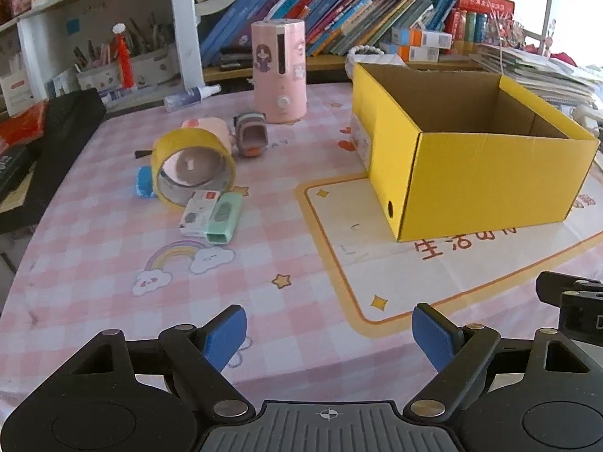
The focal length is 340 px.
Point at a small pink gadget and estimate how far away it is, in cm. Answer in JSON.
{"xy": [250, 134], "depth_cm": 40.9}
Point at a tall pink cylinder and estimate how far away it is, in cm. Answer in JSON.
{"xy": [279, 71], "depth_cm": 46.2}
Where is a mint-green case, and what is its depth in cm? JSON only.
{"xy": [225, 213], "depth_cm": 32.6}
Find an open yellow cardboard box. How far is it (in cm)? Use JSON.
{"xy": [478, 170], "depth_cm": 28.1}
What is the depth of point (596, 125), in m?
0.541
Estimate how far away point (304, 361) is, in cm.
23.5
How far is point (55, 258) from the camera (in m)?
0.294
